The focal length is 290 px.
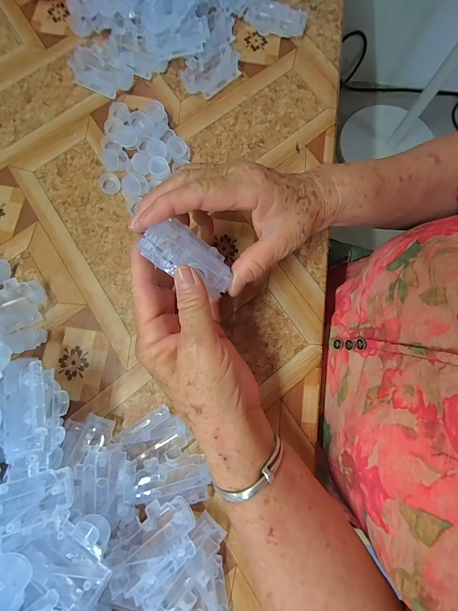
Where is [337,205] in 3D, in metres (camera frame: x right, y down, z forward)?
(0.091, -0.084, 0.245)

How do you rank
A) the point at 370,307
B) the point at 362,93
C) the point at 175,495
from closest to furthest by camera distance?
the point at 175,495
the point at 370,307
the point at 362,93

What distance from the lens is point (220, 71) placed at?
1.107 feet

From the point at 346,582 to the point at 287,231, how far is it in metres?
0.235

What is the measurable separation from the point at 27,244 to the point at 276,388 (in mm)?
282

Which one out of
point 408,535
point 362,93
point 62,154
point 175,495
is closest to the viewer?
point 408,535

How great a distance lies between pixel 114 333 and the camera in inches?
10.77

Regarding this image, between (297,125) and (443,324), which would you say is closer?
(443,324)

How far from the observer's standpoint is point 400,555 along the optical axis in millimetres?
184

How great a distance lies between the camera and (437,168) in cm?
27.2

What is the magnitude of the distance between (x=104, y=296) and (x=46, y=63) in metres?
0.297

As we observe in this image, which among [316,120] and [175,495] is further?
[316,120]

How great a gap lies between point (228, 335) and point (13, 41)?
433 mm

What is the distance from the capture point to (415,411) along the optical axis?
0.204m

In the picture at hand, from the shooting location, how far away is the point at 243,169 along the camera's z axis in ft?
0.680

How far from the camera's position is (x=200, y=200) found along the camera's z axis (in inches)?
7.75

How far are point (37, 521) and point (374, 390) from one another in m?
0.259

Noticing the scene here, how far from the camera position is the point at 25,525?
0.617 feet

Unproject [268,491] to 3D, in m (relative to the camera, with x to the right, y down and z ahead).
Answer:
(0.025, 0.117, 0.184)

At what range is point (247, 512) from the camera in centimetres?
18.3

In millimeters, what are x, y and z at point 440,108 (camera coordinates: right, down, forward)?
(1033, -961, 1424)

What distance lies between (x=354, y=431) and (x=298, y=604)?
4.57 inches

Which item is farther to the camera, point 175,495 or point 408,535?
point 175,495
